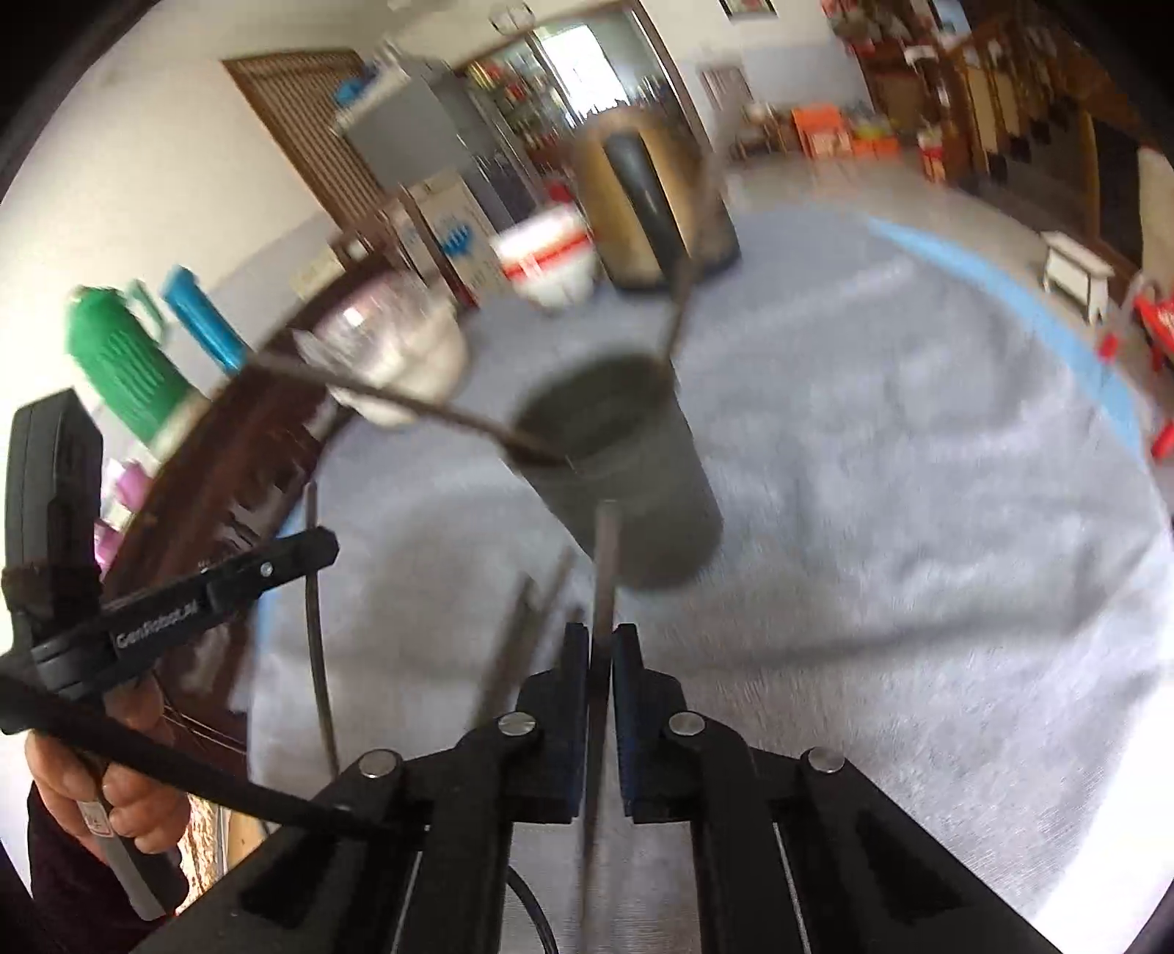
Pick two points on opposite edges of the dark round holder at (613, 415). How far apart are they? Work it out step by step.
Physical span ≈ 11.8 cm
Edges: (557, 380), (707, 560)
Span in pixels = √((707 - 557)² + (560 - 380)²) = 234 px
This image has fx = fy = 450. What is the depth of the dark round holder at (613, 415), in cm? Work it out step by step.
Depth = focal length · physical span / span in pixels = 450 · 11.8 / 234 = 22.7 cm
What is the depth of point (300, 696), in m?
0.301
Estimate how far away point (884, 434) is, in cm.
22.3
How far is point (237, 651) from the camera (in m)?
0.419
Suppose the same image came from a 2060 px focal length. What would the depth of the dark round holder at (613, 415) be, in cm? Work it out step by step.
Depth = focal length · physical span / span in pixels = 2060 · 11.8 / 234 = 103.9 cm
